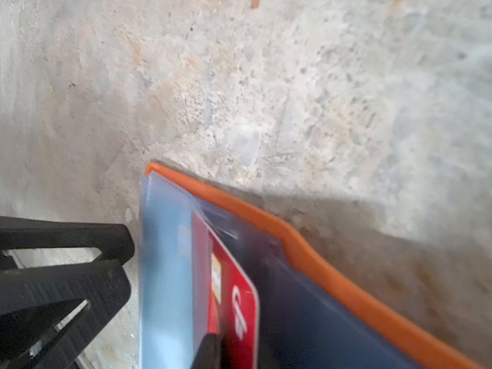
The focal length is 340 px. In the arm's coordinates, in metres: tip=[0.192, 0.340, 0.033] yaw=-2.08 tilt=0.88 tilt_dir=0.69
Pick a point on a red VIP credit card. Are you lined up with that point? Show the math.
Red VIP credit card: at (234, 303)
Where the gripper would land, going straight down: (273, 320)
Gap right in the picture ≈ 0.002 m
Gap up in the picture ≈ 0.015 m
Picture right, in the arm's axes = (cos(yaw), sin(yaw)) = (cos(-2.08), sin(-2.08)) = (-0.487, -0.873)
Picture up, in the arm's axes = (-sin(yaw), cos(yaw)) = (0.873, -0.487)
Move = gap right · picture right + gap up · picture up = 0.002 · (-0.487, -0.873) + 0.015 · (0.873, -0.487) = (0.012, -0.009) m
Target = tip + move = (0.192, 0.340) + (0.012, -0.009) = (0.204, 0.331) m
Distance to move = √(0.012² + (-0.009)²) = 0.015 m
Lined up (within 0.02 m)? 0.015 < 0.02, so yes
